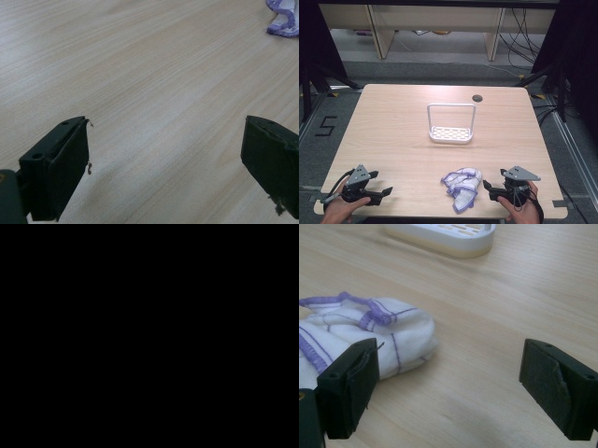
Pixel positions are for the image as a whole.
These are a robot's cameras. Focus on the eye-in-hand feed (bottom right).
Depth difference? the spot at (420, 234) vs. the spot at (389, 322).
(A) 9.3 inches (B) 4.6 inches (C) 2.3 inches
(B) 4.6 inches
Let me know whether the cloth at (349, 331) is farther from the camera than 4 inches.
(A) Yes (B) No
(A) Yes
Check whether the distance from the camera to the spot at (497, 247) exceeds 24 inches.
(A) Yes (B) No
(B) No
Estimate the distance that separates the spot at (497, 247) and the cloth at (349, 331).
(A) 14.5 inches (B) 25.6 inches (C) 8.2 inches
(C) 8.2 inches
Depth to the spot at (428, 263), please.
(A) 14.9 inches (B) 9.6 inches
(B) 9.6 inches
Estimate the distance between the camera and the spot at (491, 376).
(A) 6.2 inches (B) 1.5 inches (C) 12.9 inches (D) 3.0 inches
(A) 6.2 inches
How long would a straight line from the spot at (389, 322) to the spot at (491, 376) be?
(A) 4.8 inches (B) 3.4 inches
(B) 3.4 inches
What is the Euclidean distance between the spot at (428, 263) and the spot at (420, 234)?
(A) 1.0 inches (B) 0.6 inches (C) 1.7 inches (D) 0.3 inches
(C) 1.7 inches
